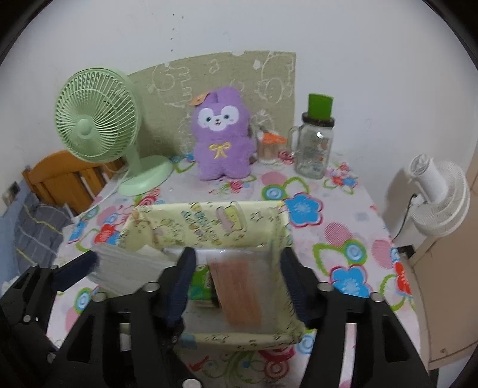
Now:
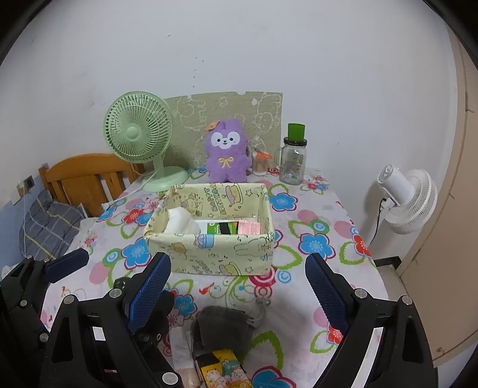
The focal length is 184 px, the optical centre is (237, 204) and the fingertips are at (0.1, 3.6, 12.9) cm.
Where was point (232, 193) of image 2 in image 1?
[228, 218]
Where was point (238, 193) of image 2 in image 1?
[238, 218]
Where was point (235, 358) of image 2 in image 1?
out of view
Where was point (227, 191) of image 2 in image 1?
[220, 214]
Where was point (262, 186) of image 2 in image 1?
[278, 207]
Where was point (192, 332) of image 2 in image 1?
out of view
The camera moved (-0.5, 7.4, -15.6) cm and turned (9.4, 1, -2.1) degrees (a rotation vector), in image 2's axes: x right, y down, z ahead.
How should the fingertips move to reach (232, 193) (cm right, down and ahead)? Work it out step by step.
Same point in image 1: (228, 218)
Lens distortion: small
Corrected for the turn = (228, 218) rotated by (-9.4, -1, 2.1) degrees = (223, 249)
Disparity in y = 249 − 193 = 56 px
Pixels from centre = 249 − 204 = 45 px
Depth = (focal length × move down − pixels from centre × move ahead) ÷ disparity = (184 × 7.4 − 45 × (-15.6)) ÷ 56 = (1361.6 − (-702)) ÷ 56 = 2063.6 ÷ 56 = 36.9 cm
Right of the camera = (x − centre x) × depth ÷ focal length = (232 − 237) × 36.9 ÷ 184 = -1.0 cm
Down from the camera = (y − centre y) × depth ÷ focal length = (193 − 204) × 36.9 ÷ 184 = -2.2 cm
From the fingertips = (right, down, depth) − fingertips = (-1.0, -2.2, 36.9) − (0.1, 3.6, 12.9) = (-1.1, -5.8, 24.0) cm
Would closing now pinch that exact spot? no
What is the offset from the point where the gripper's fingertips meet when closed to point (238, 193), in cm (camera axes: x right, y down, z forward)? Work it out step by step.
Same point in image 1: (238, 218)
Lens distortion: small
Corrected for the turn = (238, 218) rotated by (-9.4, -1, 2.1) degrees = (234, 249)
Disparity in y = 249 − 193 = 56 px
Pixels from centre = 249 − 204 = 45 px
Depth = (focal length × move down − pixels from centre × move ahead) ÷ disparity = (184 × 7.4 − 45 × (-15.6)) ÷ 56 = (1361.6 − (-702)) ÷ 56 = 2063.6 ÷ 56 = 36.9 cm
Right of the camera = (x − centre x) × depth ÷ focal length = (238 − 237) × 36.9 ÷ 184 = 0.2 cm
Down from the camera = (y − centre y) × depth ÷ focal length = (193 − 204) × 36.9 ÷ 184 = -2.2 cm
From the fingertips = (right, down, depth) − fingertips = (0.2, -2.2, 36.9) − (0.1, 3.6, 12.9) = (0.1, -5.8, 24.0) cm
Would closing now pinch that exact spot? no
